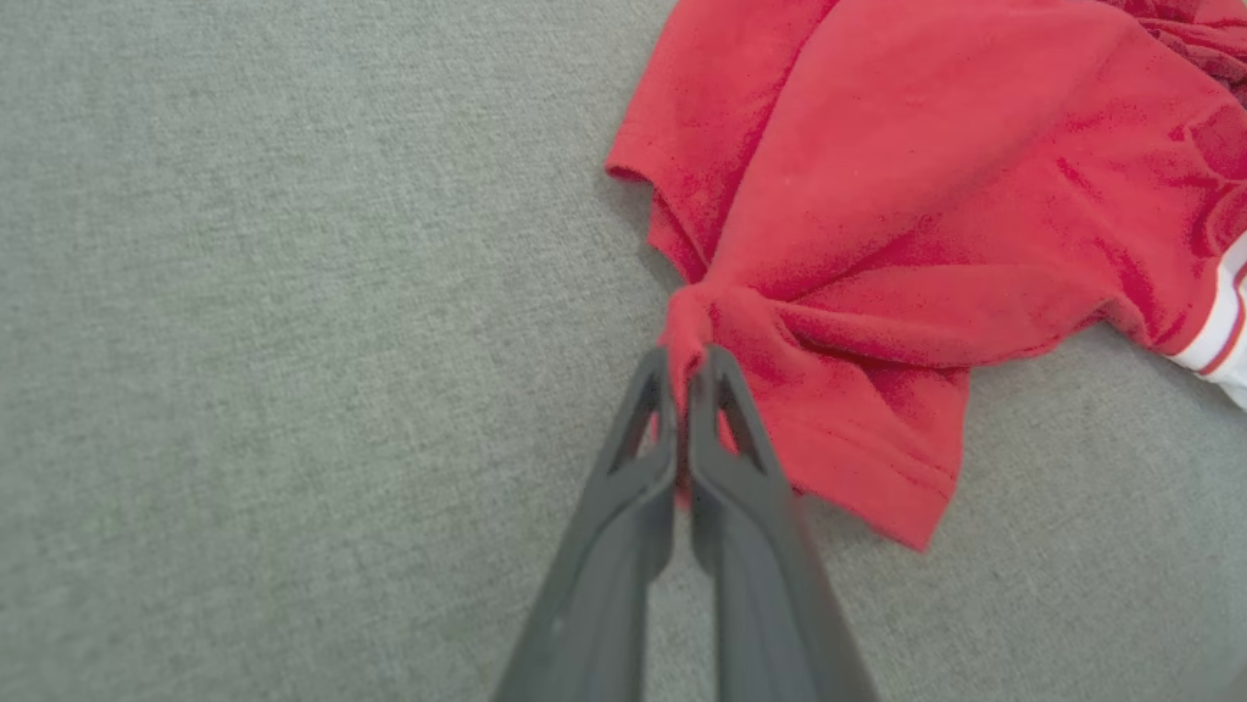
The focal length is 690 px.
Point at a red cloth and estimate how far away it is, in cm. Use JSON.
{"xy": [954, 173], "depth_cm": 20.6}
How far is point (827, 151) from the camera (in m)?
0.203
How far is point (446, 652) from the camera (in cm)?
13.1
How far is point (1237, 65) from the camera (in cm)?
40.2
